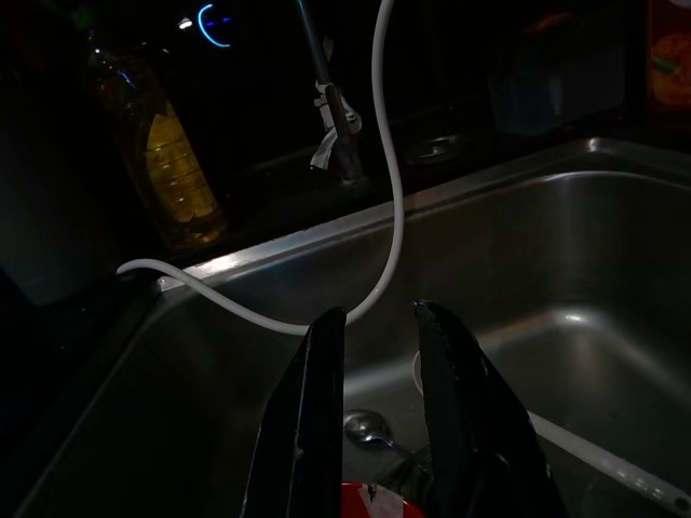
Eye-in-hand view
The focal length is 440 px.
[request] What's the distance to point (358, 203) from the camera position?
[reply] 48.0 centimetres.
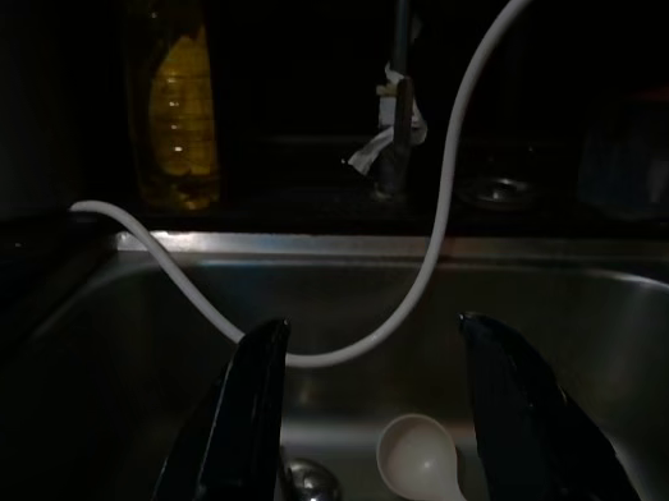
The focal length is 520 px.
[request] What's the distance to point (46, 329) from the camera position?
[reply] 35.4 centimetres.
